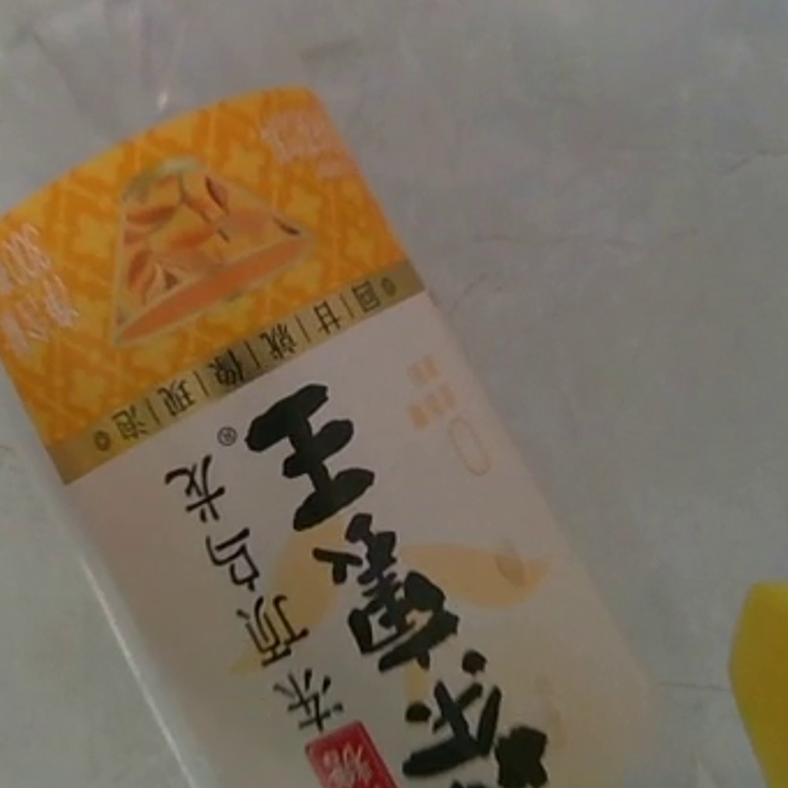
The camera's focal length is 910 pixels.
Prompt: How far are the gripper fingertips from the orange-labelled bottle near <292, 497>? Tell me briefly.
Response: I'd put it at 1.4cm.

